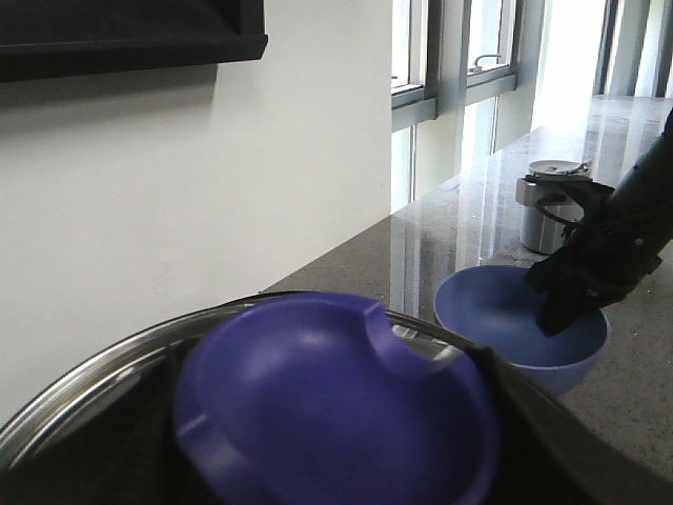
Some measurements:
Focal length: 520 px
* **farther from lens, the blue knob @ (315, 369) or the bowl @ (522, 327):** the bowl
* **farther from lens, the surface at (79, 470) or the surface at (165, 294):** the surface at (165, 294)
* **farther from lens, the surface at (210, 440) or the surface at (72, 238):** the surface at (72, 238)
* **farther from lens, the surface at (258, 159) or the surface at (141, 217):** the surface at (258, 159)
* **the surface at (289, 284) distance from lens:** 70.0 cm
